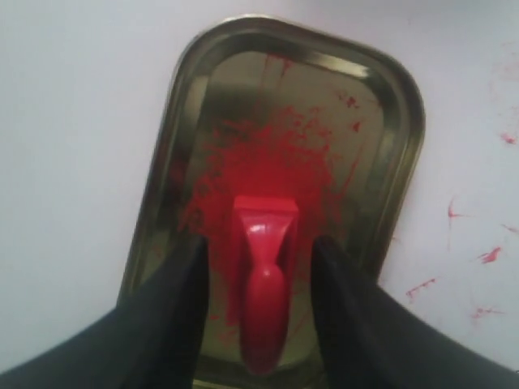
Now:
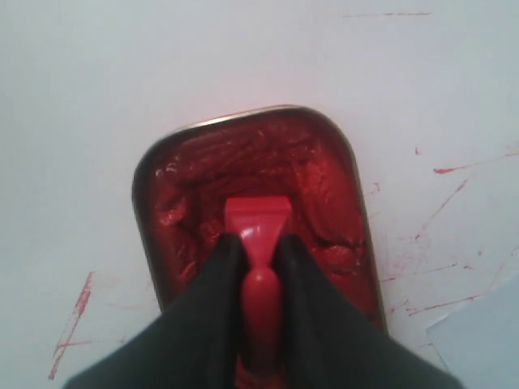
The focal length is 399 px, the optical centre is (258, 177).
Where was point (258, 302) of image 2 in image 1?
moved
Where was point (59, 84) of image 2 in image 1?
out of view
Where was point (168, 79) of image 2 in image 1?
out of view
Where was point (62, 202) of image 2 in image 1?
out of view
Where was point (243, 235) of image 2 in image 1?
moved
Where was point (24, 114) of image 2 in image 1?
out of view
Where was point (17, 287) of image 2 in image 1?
out of view
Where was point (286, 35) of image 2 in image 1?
out of view
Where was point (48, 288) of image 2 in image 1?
out of view
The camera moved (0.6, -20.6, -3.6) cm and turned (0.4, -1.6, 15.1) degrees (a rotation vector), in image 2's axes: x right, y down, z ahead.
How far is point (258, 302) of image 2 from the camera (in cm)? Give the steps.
Same point in image 1: it moved, so can't triangulate
Depth by eye: about 9.9 cm
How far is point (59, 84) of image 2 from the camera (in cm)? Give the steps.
Same point in image 1: out of view, so can't triangulate
Depth by eye: about 16.4 cm
